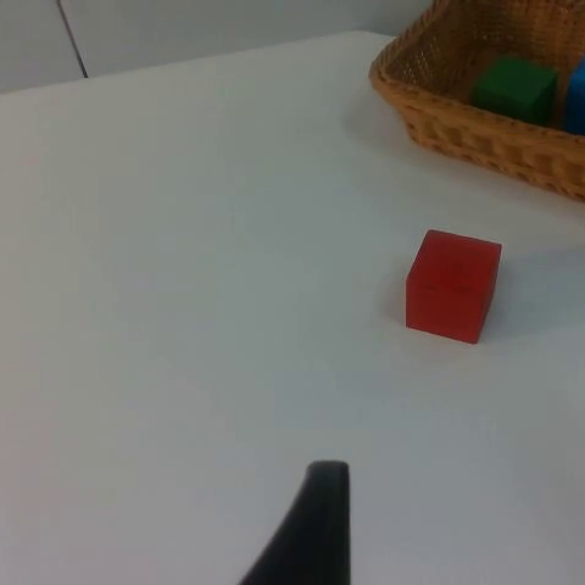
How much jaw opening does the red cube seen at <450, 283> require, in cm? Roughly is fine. 5 cm
